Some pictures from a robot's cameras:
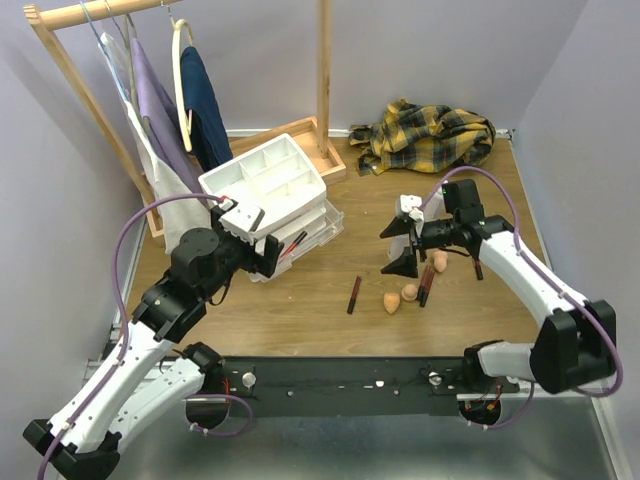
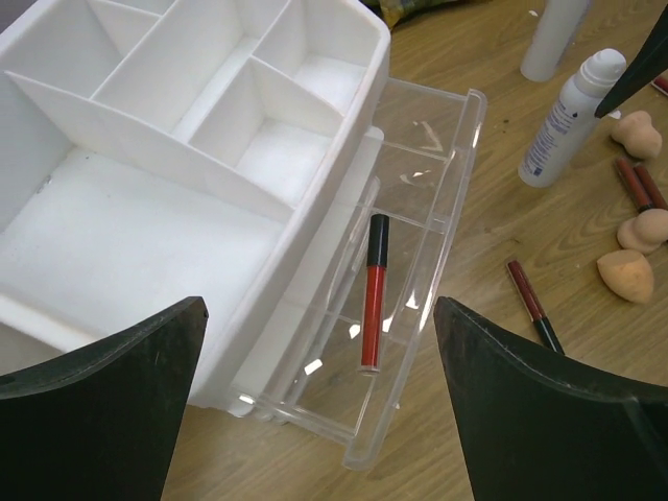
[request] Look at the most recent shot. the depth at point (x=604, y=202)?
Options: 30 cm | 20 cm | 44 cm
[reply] 44 cm
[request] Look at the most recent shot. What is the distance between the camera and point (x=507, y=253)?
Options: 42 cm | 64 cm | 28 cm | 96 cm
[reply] 42 cm
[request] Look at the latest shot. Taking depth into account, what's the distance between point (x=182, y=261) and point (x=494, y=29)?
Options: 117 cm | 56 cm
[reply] 56 cm
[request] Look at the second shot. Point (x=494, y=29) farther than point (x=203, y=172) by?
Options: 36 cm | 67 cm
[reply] 36 cm
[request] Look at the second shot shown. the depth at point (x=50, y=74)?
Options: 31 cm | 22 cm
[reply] 22 cm
